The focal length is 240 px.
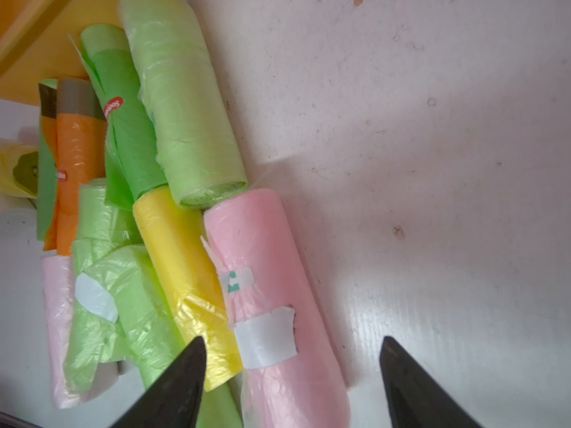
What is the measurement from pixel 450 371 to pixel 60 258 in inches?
12.62

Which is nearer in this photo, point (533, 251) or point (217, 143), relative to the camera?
point (533, 251)

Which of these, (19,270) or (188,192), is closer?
(188,192)

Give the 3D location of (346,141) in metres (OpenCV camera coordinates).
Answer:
(0.039, -0.044, 0.153)

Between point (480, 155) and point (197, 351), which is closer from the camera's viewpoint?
point (197, 351)

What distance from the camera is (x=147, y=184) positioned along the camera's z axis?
178 millimetres

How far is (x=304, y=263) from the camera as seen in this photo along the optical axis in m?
0.168

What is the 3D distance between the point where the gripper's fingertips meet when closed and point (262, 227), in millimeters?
66

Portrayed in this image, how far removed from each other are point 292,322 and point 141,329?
12.0cm

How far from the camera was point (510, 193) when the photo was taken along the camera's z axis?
119 mm

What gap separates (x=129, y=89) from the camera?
0.194 m

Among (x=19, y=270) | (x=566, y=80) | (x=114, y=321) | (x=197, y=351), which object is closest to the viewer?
(x=197, y=351)

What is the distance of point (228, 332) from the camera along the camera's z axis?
0.159m

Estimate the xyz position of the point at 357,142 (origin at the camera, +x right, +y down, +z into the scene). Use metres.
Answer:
(0.046, -0.042, 0.150)

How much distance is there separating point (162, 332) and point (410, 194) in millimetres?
190

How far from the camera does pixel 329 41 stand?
156mm

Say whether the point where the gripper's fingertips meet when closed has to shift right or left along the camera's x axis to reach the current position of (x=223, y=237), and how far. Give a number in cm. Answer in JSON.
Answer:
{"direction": "left", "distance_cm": 3.9}

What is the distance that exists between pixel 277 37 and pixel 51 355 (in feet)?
1.073

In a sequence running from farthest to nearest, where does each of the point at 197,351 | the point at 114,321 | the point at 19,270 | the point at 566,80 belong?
the point at 19,270, the point at 114,321, the point at 566,80, the point at 197,351

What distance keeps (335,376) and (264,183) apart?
0.410 ft

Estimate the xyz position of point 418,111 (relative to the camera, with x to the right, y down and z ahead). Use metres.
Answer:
(0.077, -0.055, 0.136)

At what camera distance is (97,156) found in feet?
0.760

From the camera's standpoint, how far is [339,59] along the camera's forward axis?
154mm

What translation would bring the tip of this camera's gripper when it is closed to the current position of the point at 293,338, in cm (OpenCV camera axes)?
(0.1, 1.3, 3.6)

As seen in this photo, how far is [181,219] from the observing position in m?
0.177

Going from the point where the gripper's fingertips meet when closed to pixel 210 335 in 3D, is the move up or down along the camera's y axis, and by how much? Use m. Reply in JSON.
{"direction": "down", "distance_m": 0.023}

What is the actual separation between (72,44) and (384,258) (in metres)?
0.306
